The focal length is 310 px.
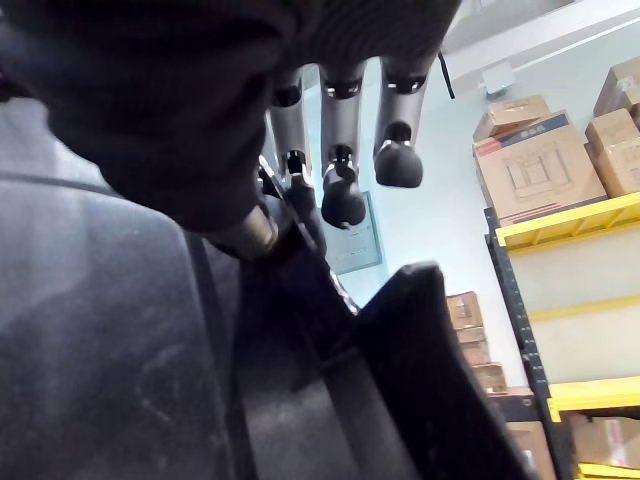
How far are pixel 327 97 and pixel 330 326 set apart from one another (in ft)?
0.295

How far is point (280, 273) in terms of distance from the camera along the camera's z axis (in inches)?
4.60

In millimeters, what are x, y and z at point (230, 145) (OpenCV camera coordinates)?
(-15, -22, 63)

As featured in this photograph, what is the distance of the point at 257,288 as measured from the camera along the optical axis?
0.117m

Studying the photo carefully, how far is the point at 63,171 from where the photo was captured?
0.154 m

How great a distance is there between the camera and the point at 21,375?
0.348 ft

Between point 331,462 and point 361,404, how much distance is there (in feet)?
0.075

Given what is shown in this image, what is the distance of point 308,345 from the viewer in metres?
0.099

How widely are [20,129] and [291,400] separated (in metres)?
0.192

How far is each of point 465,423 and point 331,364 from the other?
1.44 inches

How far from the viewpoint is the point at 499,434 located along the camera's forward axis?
2.67 inches

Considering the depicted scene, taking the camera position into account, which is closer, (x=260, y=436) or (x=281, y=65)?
(x=281, y=65)

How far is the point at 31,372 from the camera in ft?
0.354

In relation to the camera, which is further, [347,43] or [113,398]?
[113,398]

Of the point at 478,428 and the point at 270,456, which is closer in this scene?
the point at 478,428

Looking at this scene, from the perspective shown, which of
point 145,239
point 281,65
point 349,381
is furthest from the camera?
point 145,239

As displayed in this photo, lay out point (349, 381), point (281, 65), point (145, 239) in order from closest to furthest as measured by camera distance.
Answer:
point (281, 65), point (349, 381), point (145, 239)

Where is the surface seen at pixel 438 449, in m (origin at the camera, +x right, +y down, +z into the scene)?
(0.032, 0.047, 0.075)

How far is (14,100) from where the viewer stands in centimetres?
17.0

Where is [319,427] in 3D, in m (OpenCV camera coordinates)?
(0.004, 0.050, 0.090)

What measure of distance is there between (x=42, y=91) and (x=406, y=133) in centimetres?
11.7

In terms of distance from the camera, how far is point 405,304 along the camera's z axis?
0.267ft

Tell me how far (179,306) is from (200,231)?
59mm
